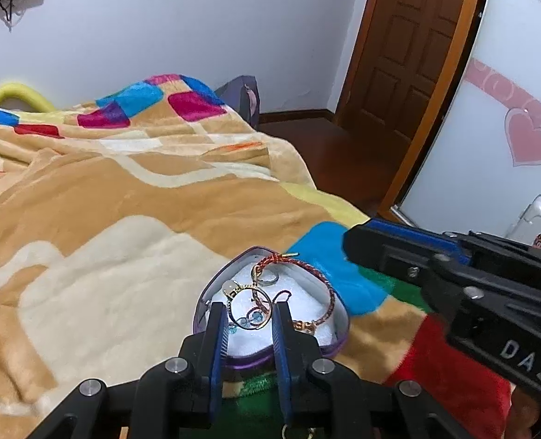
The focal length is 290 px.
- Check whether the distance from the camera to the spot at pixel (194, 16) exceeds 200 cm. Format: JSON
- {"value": false}
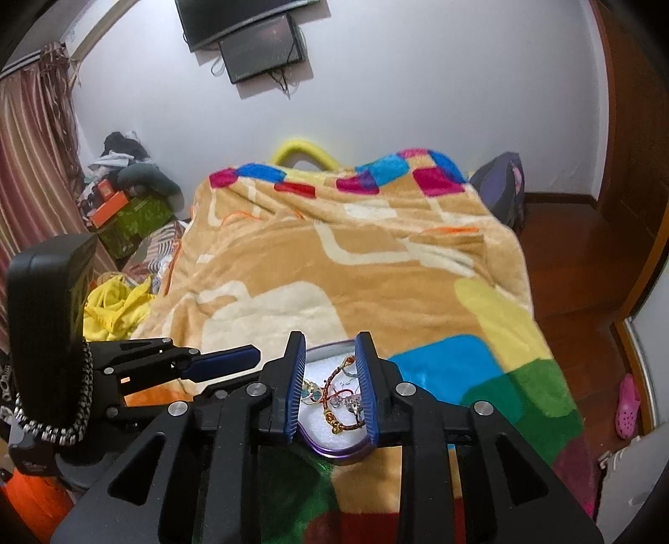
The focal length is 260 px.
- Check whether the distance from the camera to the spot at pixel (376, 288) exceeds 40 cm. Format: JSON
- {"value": false}
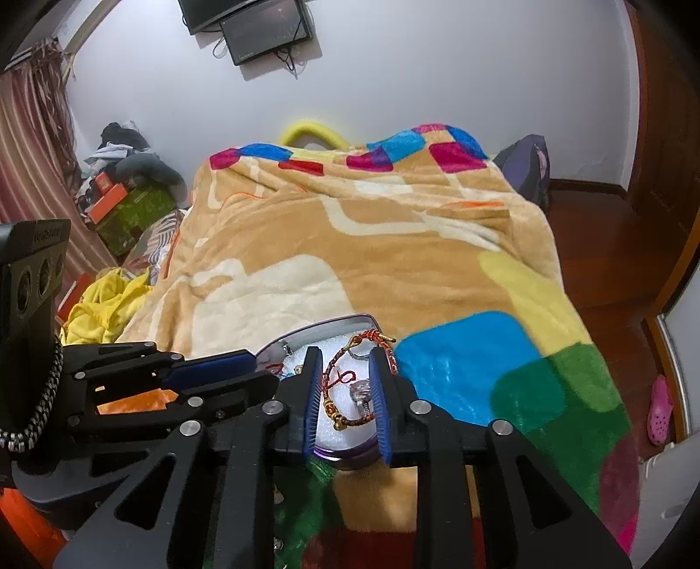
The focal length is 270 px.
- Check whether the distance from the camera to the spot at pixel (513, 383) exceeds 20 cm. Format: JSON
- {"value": false}
